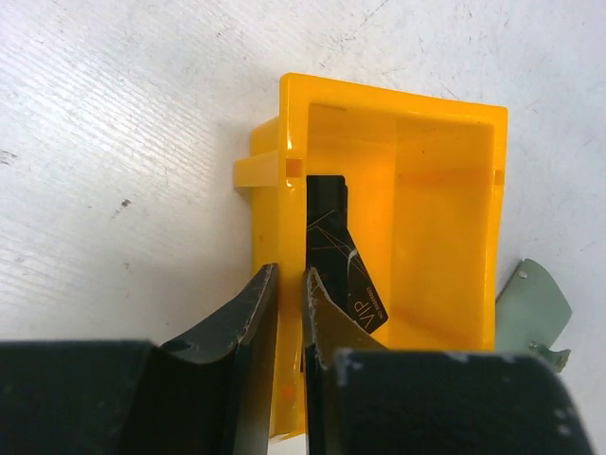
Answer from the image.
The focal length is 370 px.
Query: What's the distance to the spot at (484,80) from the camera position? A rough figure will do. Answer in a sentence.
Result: Along the camera's viewing axis, the spot at (484,80) is 28 cm out.
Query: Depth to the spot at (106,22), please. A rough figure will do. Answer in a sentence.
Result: Seen from the camera, the spot at (106,22) lies at a depth of 17 cm.
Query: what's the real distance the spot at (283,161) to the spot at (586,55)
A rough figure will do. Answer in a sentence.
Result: The distance from the spot at (283,161) to the spot at (586,55) is 35 cm.
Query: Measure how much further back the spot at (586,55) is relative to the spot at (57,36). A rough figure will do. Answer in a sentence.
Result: How much farther the spot at (586,55) is than the spot at (57,36) from the camera: 16 cm.
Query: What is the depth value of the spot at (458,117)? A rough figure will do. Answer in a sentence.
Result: Measured from the camera, the spot at (458,117) is 17 cm away.
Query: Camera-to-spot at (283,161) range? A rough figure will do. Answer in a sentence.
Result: The spot at (283,161) is at a depth of 14 cm.
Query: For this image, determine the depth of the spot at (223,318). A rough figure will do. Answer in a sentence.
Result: In camera coordinates, the spot at (223,318) has a depth of 9 cm.
